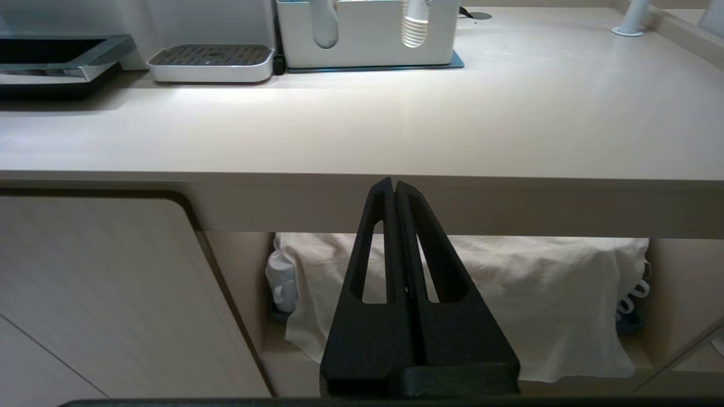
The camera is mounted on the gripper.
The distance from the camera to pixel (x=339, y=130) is 47.5 cm.
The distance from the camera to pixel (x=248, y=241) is 66.4 cm.
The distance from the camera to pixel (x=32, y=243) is 49.6 cm.
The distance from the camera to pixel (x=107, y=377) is 81.1 cm.
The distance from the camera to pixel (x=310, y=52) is 59.4 cm.
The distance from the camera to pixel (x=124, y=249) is 49.8 cm.
